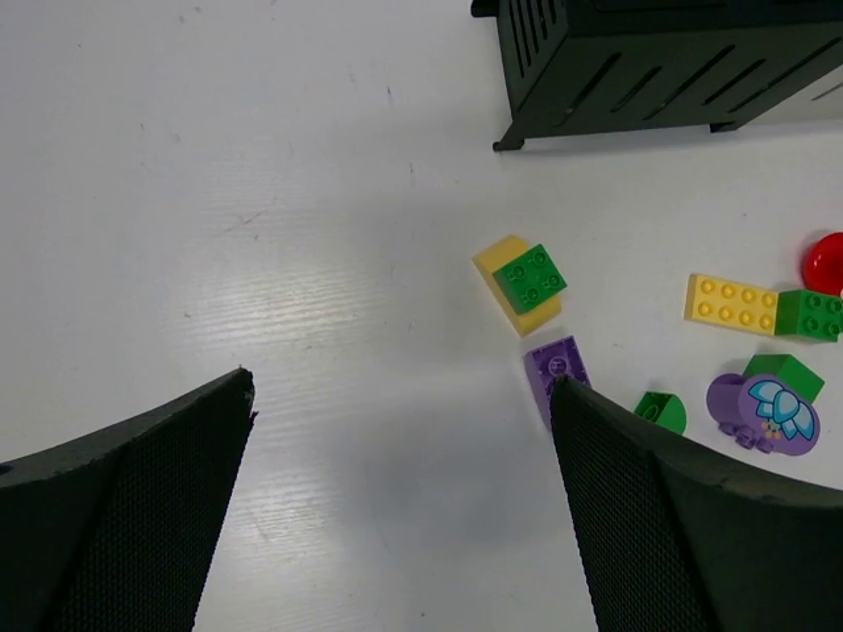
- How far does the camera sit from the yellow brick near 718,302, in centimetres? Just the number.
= 36.0
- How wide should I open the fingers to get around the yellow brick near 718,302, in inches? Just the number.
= 1.2
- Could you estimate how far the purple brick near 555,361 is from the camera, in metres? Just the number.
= 0.329
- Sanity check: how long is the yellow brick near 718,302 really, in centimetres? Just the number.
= 6.6
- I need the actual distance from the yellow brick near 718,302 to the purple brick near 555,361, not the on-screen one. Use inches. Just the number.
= 5.3
